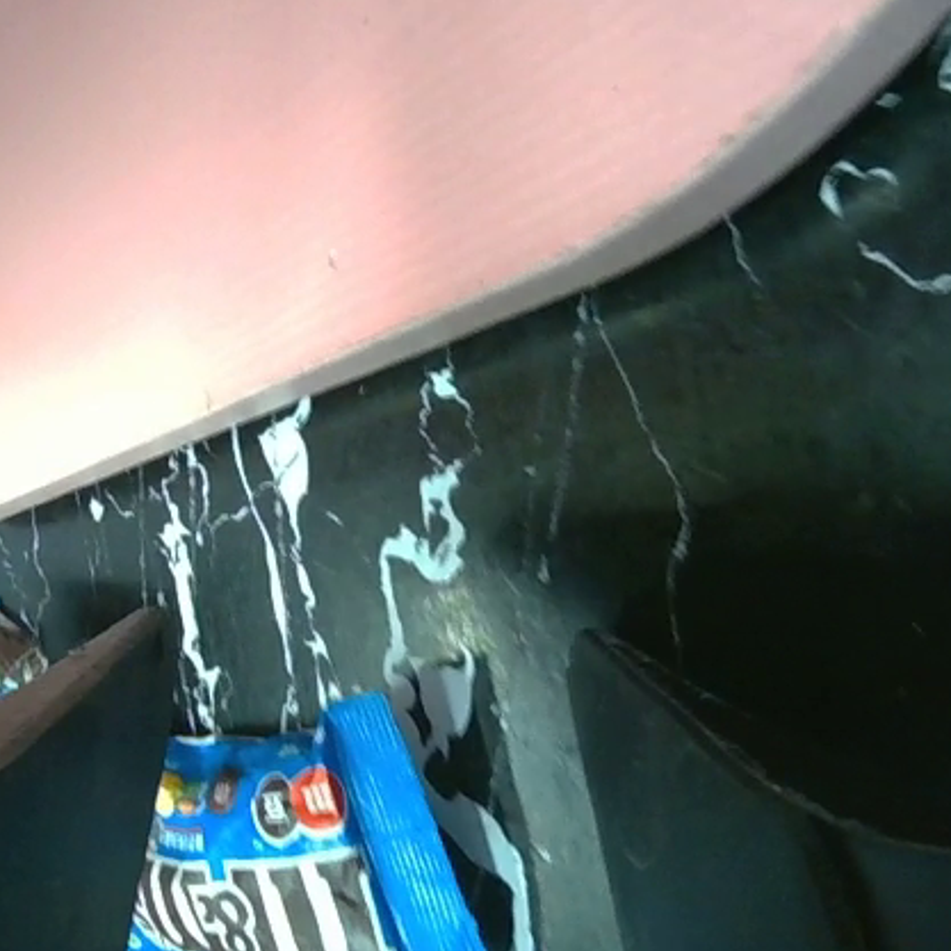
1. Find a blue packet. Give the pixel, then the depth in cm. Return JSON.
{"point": [286, 854], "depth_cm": 17.6}
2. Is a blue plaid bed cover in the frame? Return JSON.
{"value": false}
